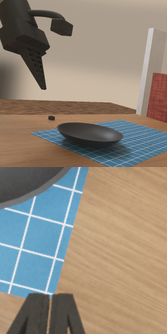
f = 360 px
Please report the distance between the lens and point (93, 183).
8.0 inches
How far away from the viewer does point (90, 196) sit?
8.0 inches
Please tell me the depth of point (130, 317) as seen from the camera.
8.3 inches
Point (120, 184) — depth?
8.1 inches
